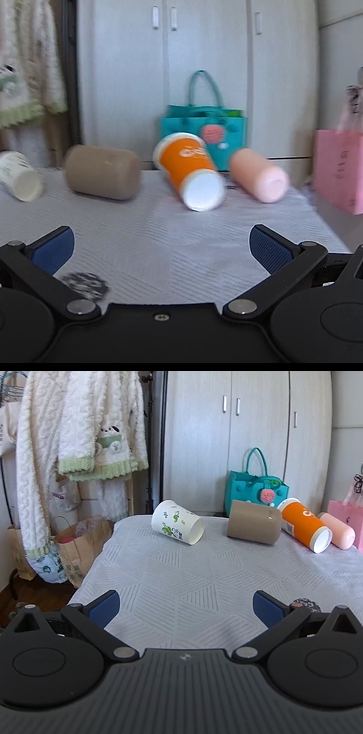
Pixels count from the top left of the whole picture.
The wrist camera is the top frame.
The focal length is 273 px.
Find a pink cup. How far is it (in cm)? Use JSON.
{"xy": [258, 175], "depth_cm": 37.5}
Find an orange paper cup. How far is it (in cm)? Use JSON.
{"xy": [190, 169], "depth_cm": 36.9}
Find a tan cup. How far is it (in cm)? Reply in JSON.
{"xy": [103, 176], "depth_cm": 37.3}
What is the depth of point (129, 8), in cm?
93.8
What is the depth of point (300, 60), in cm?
102.0
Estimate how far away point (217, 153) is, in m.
0.929
